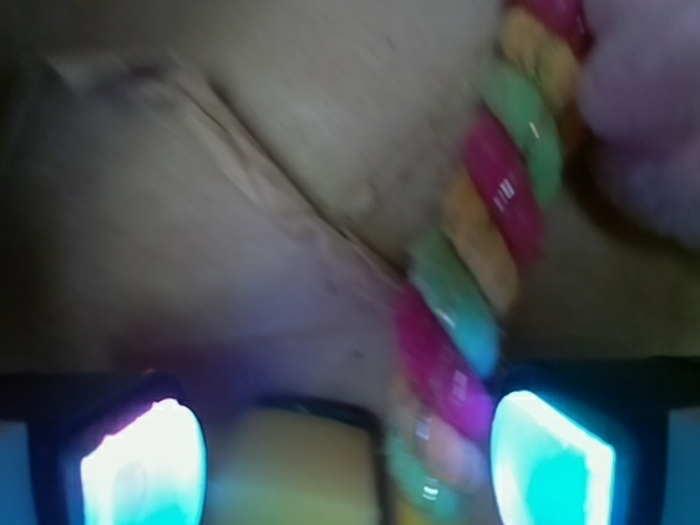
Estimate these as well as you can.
does point x=231, y=10 exceed 3 centimetres in distance from the camera yes
What's the z-distance of point x=105, y=55 from the camera, in cm? 7.4
If I'm looking through this camera, how far away is point x=558, y=88, in cm? 6.1
